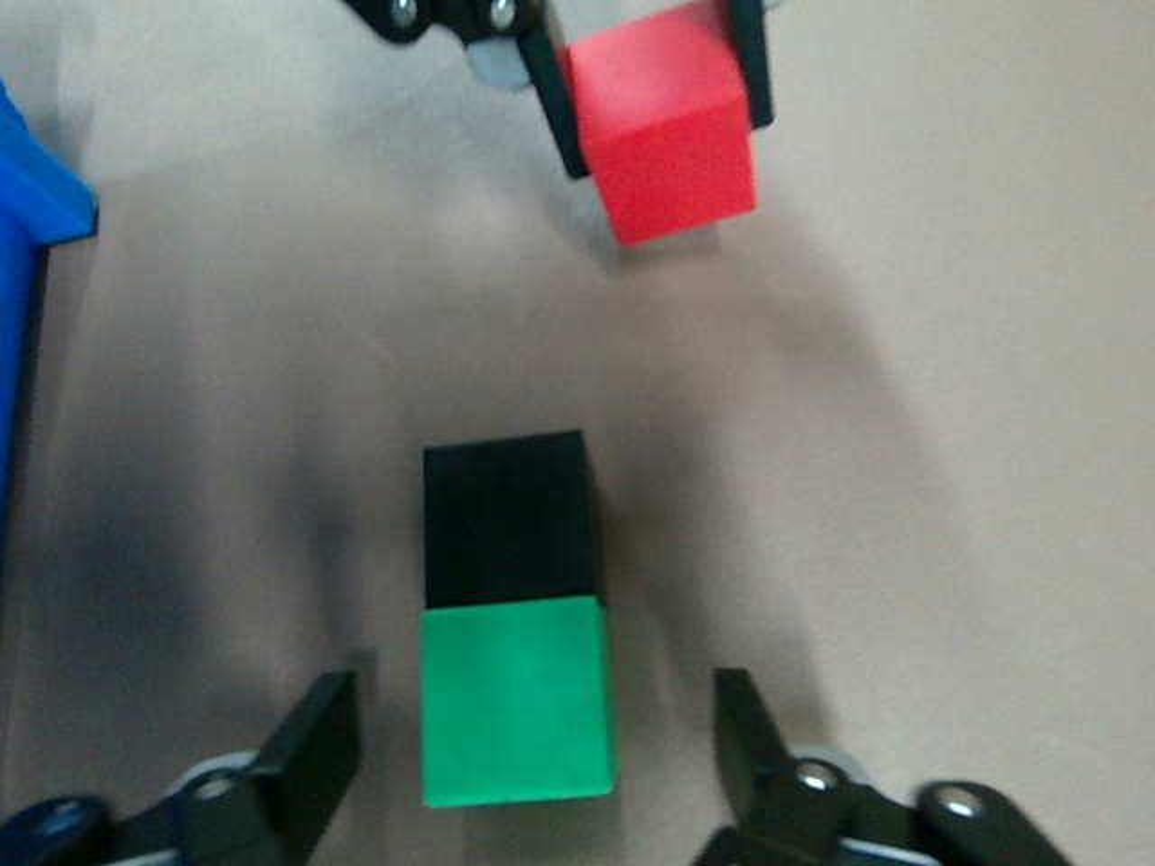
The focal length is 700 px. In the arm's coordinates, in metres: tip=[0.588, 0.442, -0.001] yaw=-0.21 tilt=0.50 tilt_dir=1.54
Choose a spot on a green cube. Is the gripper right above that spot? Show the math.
Green cube: at (515, 675)
Spot straight below the gripper: (535, 690)
Offset right in the image: about 0.002 m
Offset up in the image: about 0.001 m
Image right, in the arm's axes = (cos(yaw), sin(yaw)) = (cos(-0.21), sin(-0.21)) = (0.978, -0.208)
Image up, in the arm's axes = (-sin(yaw), cos(yaw)) = (0.208, 0.978)
Move = offset right * image right + offset up * image up = 0.002 * (0.978, -0.208) + 0.001 * (0.208, 0.978) = (0.002, 0.001) m
New position = tip + move = (0.588, 0.442) + (0.002, 0.001) = (0.590, 0.443) m
Length of the move = sqrt(0.002^2 + 0.001^2) = 0.002 m
Lined up (within 0.02 m)? 0.002 < 0.02, so yes
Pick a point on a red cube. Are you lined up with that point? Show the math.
Red cube: at (659, 89)
Spot straight below the gripper: (535, 690)
Offset right in the image: about 0.036 m
Offset up in the image: about 0.126 m
Image right, in the arm's axes = (cos(yaw), sin(yaw)) = (cos(-0.21), sin(-0.21)) = (0.978, -0.208)
Image up, in the arm's axes = (-sin(yaw), cos(yaw)) = (0.208, 0.978)
Move = offset right * image right + offset up * image up = 0.036 * (0.978, -0.208) + 0.126 * (0.208, 0.978) = (0.061, 0.116) m
New position = tip + move = (0.588, 0.442) + (0.061, 0.116) = (0.649, 0.558) m
Length of the move = sqrt(0.061^2 + 0.116^2) = 0.131 m
Lined up (within 0.02 m)? 0.131 >= 0.02, so no
